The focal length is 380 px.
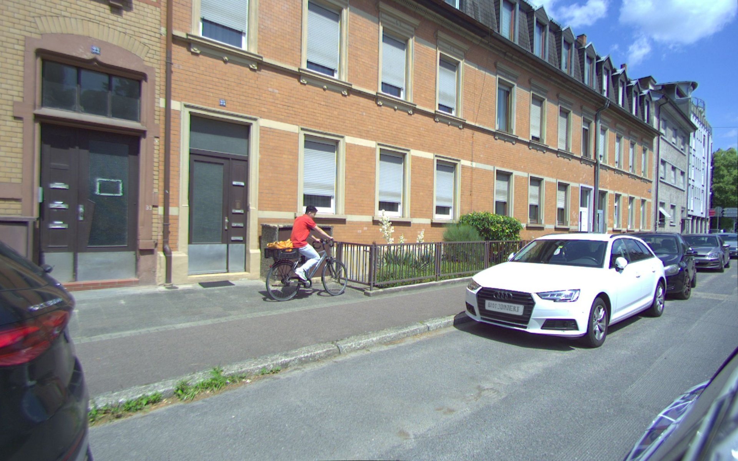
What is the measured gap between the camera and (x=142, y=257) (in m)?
7.00

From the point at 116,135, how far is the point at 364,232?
5.88 metres

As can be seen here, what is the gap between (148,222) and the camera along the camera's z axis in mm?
7042

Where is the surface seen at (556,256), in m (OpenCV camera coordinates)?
(3.55, 0.53, 7.04)

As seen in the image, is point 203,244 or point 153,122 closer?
point 153,122

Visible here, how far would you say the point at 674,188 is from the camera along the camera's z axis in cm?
2931

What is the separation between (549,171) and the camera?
16.3 metres

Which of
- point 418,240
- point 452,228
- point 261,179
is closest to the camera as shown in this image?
point 261,179

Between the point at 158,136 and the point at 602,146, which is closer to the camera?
the point at 158,136

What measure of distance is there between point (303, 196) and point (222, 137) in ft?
8.27

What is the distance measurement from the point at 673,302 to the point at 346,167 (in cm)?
771

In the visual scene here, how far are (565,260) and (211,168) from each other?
6.81 meters

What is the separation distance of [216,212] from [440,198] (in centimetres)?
706

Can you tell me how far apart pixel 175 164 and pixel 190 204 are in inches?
31.6

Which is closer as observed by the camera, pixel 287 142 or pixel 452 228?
pixel 287 142

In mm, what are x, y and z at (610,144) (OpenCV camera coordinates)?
(13146, -4208, 20387)

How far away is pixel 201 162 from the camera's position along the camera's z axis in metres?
7.79

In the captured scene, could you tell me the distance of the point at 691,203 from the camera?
110 feet

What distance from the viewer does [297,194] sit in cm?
898

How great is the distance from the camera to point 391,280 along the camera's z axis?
8023 millimetres

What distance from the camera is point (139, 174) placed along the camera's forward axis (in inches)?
279

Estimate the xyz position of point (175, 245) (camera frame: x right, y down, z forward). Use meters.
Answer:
(-3.64, 0.36, 7.34)

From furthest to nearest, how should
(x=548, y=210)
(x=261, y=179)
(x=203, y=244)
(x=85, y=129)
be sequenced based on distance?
(x=548, y=210), (x=261, y=179), (x=203, y=244), (x=85, y=129)
